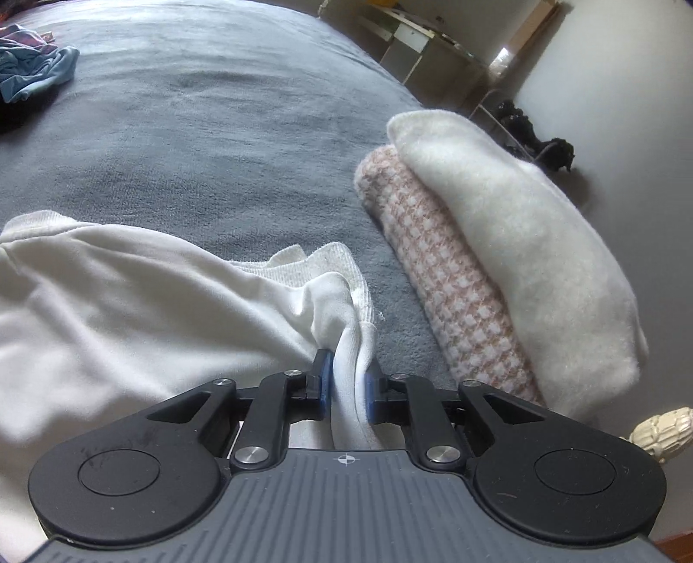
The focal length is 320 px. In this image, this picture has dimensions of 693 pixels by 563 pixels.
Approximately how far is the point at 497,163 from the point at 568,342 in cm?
13.4

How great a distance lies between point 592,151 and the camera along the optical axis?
1.032 metres

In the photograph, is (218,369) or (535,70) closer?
(218,369)

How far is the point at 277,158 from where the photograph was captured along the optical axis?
0.987ft

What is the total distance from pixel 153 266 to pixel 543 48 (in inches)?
73.40

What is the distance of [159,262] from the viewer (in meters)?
0.137

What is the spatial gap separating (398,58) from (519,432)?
5.770 feet

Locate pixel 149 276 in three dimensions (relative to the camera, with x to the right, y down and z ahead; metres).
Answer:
(-0.094, -0.005, 0.135)

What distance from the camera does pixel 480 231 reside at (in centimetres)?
19.8

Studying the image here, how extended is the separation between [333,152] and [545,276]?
0.269m

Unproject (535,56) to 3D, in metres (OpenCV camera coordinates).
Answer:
(0.954, -1.166, 1.139)

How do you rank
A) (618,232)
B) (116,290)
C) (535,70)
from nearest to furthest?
(116,290) → (618,232) → (535,70)

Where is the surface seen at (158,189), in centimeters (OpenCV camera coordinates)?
(-14.7, -7.5, 21.6)

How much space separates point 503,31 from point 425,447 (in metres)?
2.027

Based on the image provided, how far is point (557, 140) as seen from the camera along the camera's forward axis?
1.024 m

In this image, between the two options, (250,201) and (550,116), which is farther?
(550,116)

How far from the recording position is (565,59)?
1.009 meters

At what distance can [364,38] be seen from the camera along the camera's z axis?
1503mm

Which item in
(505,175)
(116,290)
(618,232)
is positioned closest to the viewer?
(116,290)

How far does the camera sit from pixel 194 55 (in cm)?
38.0

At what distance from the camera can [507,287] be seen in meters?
0.188

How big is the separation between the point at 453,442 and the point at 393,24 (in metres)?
1.903

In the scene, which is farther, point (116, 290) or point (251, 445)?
point (116, 290)
